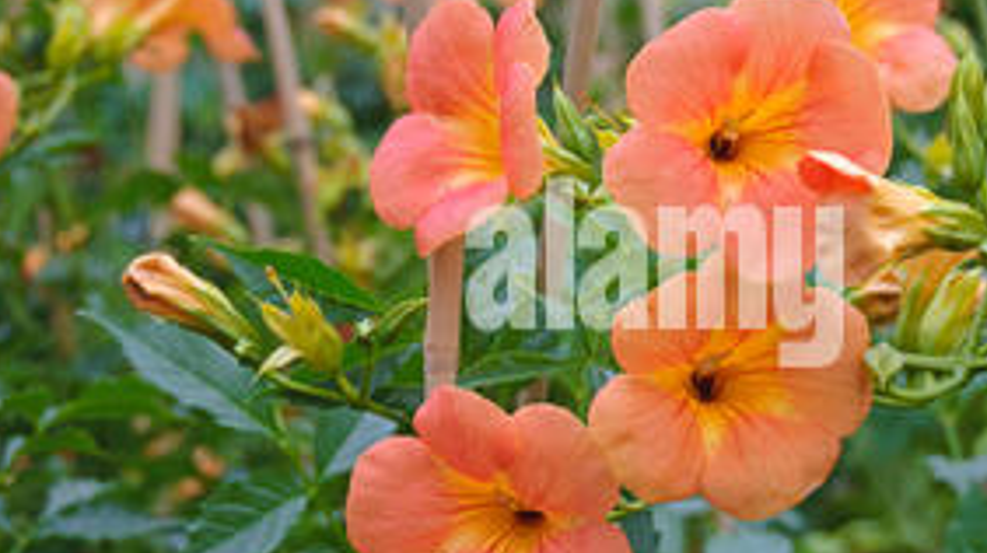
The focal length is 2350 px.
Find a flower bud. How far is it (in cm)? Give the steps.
Position in the image: (183, 299)
Edges: (127, 267), (250, 337)
Apparent size = √((250 − 127)² + (337 − 267)²) = 142 px
Actual size ≈ 3.5 cm
Distance from the camera = focal length × actual size / apparent size = 2350 × 3.5 / 142 = 57.9 cm
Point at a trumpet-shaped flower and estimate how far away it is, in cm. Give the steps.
Position in the image: (743, 117)
Edges: (617, 201), (848, 43)
Apparent size = √((848 − 617)² + (201 − 43)²) = 280 px
Actual size ≈ 6.5 cm
Distance from the camera = focal length × actual size / apparent size = 2350 × 6.5 / 280 = 54.6 cm
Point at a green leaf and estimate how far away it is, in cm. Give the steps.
Position in the image: (190, 372)
Edges: (85, 313), (271, 425)
Apparent size = √((271 − 85)² + (425 − 313)²) = 217 px
Actual size ≈ 6.3 cm
Distance from the camera = focal length × actual size / apparent size = 2350 × 6.3 / 217 = 68.2 cm
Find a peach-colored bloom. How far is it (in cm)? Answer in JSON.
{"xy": [491, 526], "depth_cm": 58.1}
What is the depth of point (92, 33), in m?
0.908
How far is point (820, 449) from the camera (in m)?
0.545
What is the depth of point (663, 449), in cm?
54.0
